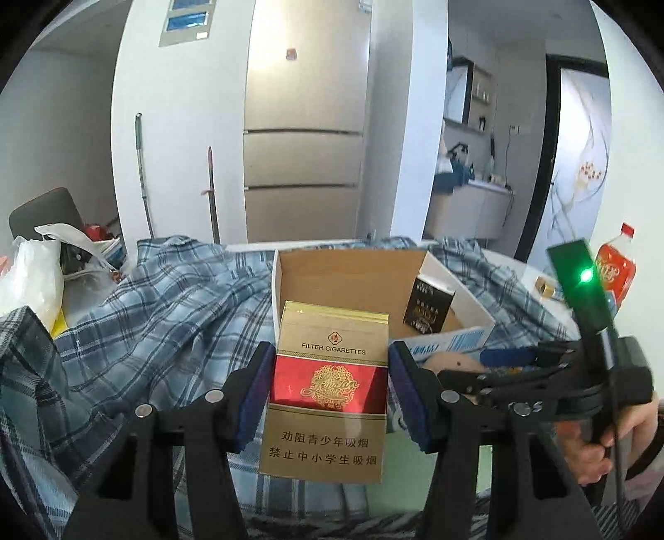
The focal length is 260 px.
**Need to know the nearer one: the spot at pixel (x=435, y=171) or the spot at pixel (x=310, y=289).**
The spot at pixel (x=310, y=289).

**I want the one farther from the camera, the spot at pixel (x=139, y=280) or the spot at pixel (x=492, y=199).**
The spot at pixel (x=492, y=199).

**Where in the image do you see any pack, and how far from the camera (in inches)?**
(x=328, y=391), 4.2 inches

